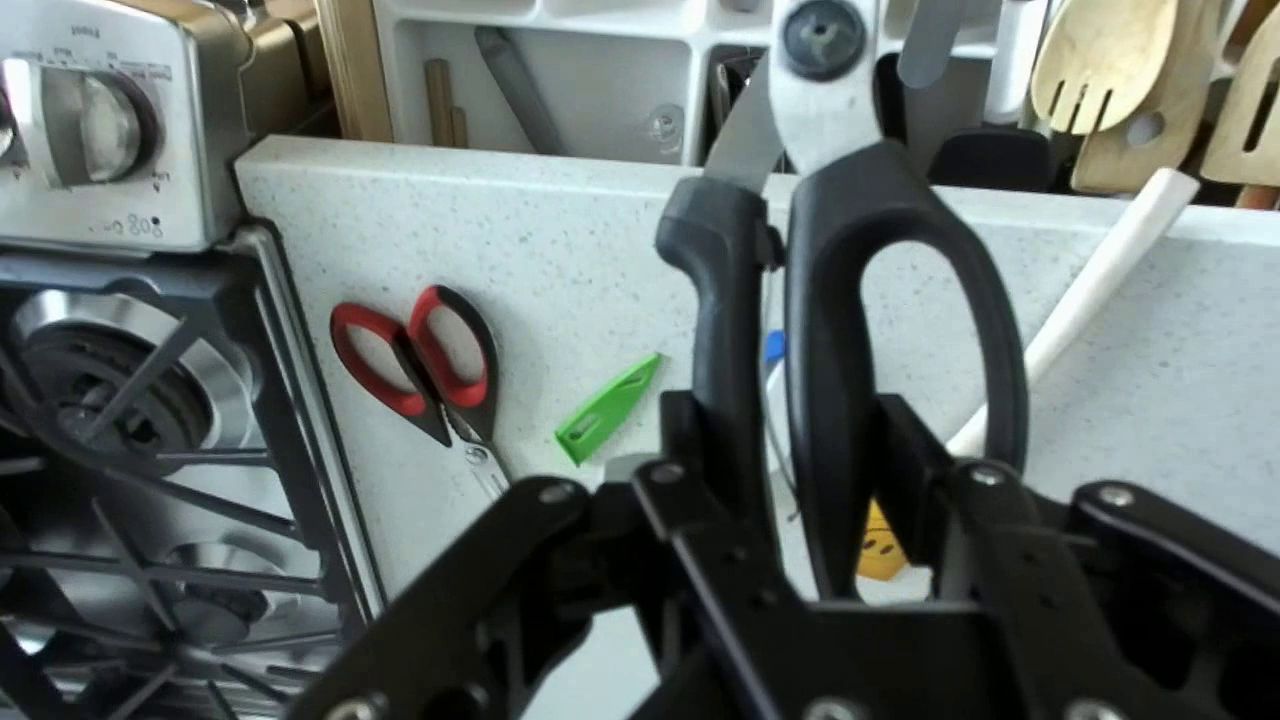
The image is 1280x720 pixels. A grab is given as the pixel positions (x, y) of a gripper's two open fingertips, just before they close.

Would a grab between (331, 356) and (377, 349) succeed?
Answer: Yes

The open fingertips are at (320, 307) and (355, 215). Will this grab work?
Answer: No

